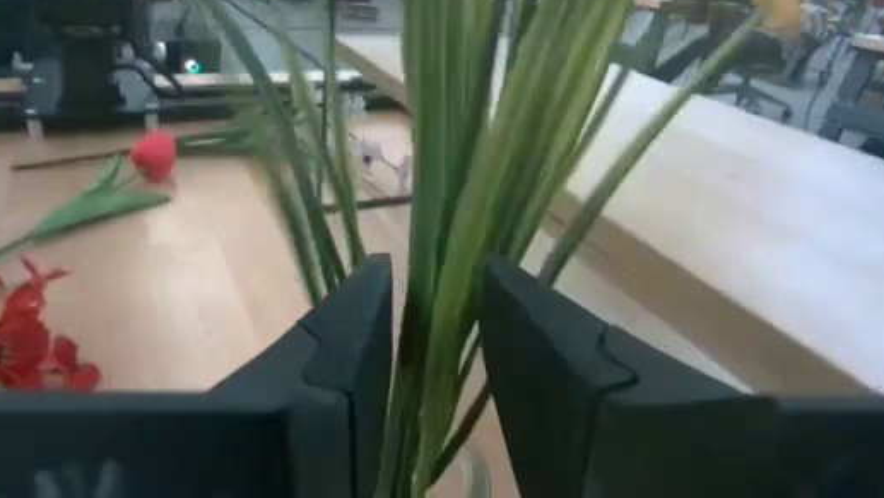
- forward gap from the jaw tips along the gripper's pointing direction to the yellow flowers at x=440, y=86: 1.0 cm
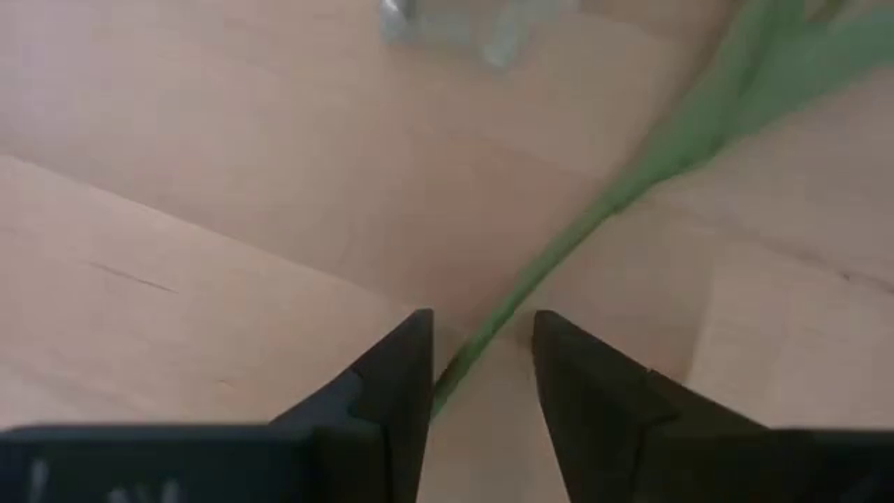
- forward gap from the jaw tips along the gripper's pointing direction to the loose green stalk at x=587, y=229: 1.1 cm
